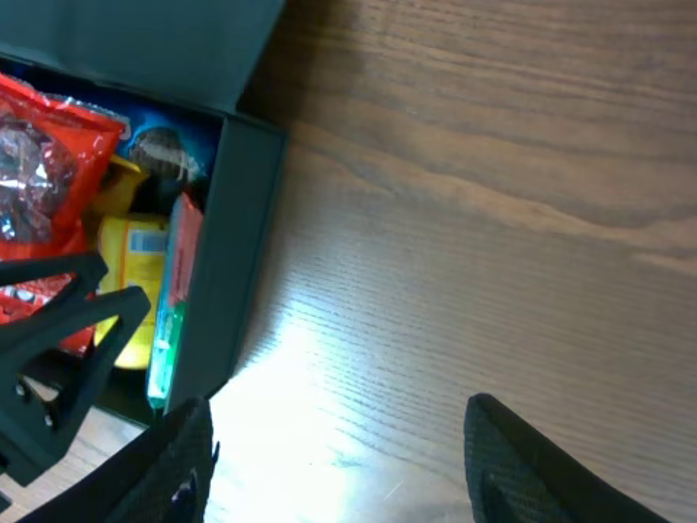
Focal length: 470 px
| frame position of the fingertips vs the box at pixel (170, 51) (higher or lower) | lower |
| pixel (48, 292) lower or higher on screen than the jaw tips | higher |
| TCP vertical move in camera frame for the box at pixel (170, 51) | up |
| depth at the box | 9.2 in |
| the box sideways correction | 3.2 in left |
